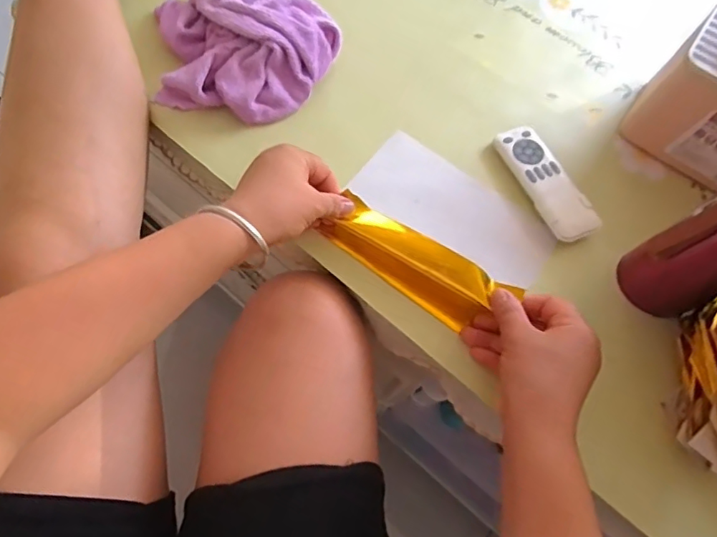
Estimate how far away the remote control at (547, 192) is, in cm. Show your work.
Edge pixels: (505, 131), (585, 237)
Actual span parallel to the image plane ~ 12.8 cm
Span in the image = sqrt((585 - 505)**2 + (237 - 131)**2) = 133 px
Focal length ~ 530 px
Distance = focal length * actual span / span in the image = 530 * 12.8 / 133 = 51.0 cm
